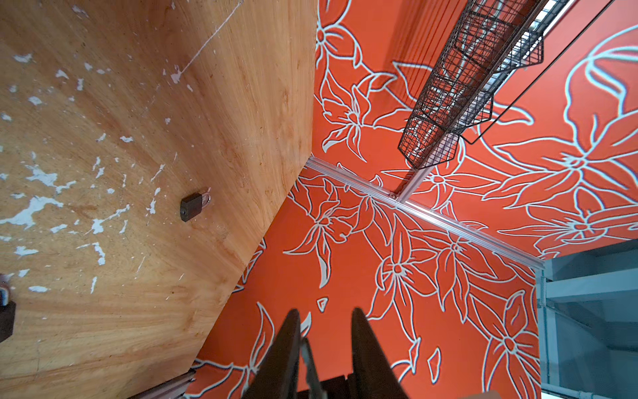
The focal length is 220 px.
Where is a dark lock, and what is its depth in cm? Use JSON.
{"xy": [193, 206], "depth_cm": 32.3}
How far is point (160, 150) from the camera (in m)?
0.250
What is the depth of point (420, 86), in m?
0.536
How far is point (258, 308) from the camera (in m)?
0.699
